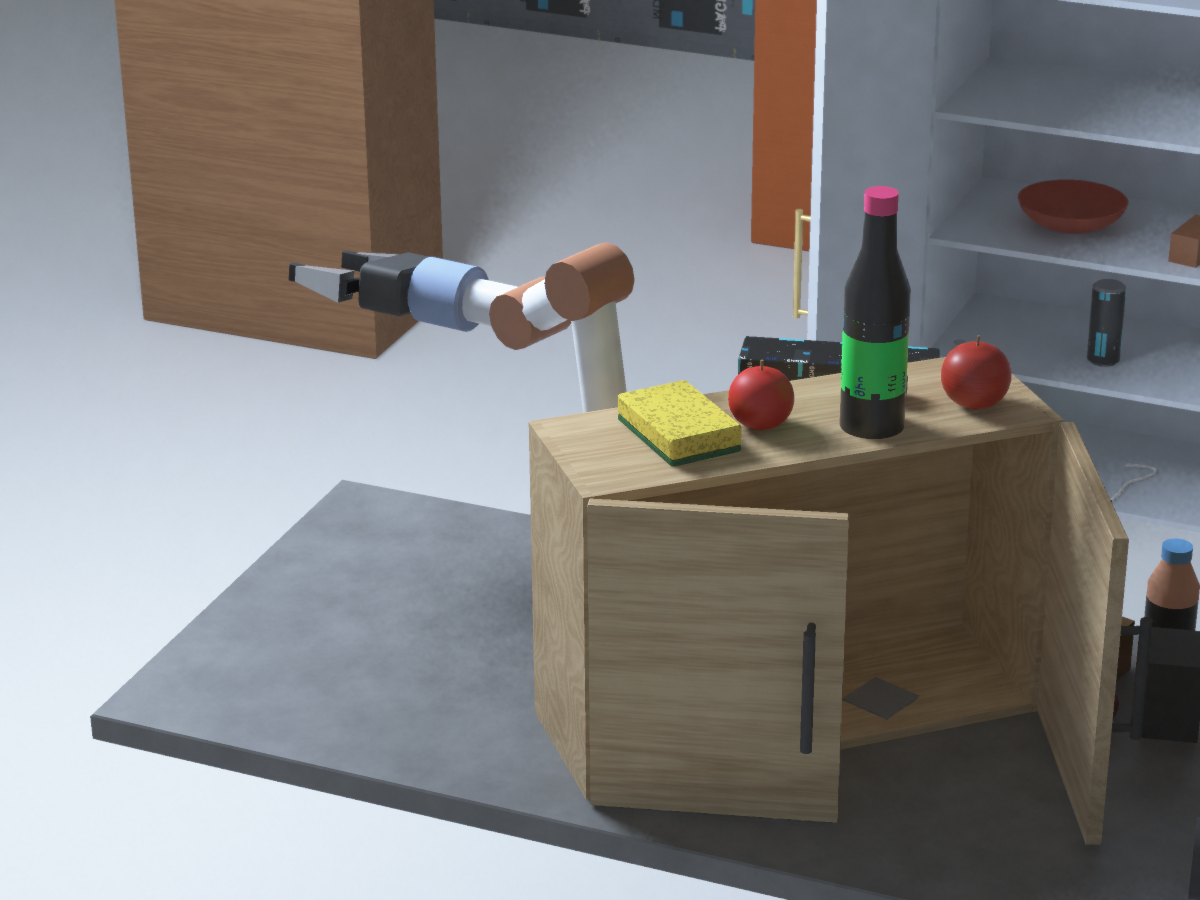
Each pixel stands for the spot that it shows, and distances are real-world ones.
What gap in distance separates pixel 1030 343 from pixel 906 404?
192.2cm

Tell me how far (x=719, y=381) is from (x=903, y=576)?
209.6cm

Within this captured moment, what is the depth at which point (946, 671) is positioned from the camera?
2.71m

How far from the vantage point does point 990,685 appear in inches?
105.52

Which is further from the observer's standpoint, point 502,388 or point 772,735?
point 502,388

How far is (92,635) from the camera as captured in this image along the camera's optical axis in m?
4.03

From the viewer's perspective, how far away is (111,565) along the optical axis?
4.23 metres

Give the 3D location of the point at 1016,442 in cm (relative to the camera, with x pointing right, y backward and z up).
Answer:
(40.1, -259.5, 0.7)

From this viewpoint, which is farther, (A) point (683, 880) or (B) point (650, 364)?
(B) point (650, 364)

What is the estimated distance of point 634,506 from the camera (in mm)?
2366

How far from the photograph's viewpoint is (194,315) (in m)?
5.02

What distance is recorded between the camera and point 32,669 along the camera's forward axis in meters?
3.95

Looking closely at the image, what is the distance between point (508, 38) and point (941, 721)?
13.717ft

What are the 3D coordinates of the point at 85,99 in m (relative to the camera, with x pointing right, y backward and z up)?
(-1.181, -6.191, 0.805)

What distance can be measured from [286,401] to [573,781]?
7.540ft

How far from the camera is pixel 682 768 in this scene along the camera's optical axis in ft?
8.13

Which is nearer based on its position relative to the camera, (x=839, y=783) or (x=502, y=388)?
(x=839, y=783)
